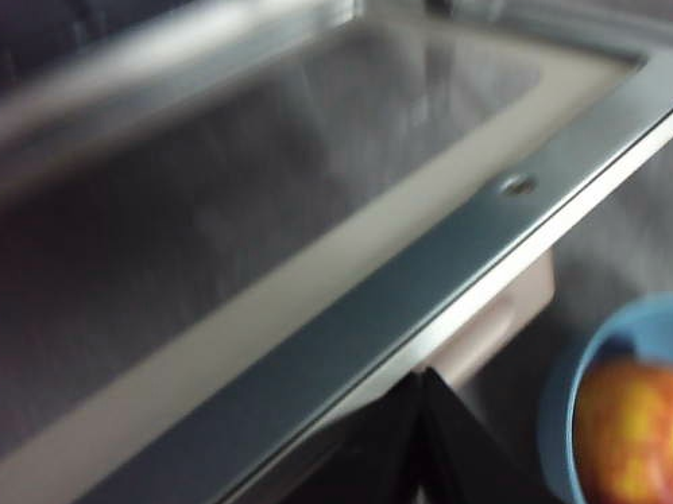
vertical offset, wrist-cam image, gripper line to the apple
A: 10 centimeters down
B: 10 centimeters up
-> A
Need to know: does aligning with the apple require a leftward move of the jaws?
A: Yes
B: No
-> B
Along the approach direction, how far is the apple past the fingertips?
A: 19 centimeters
B: 11 centimeters
-> B
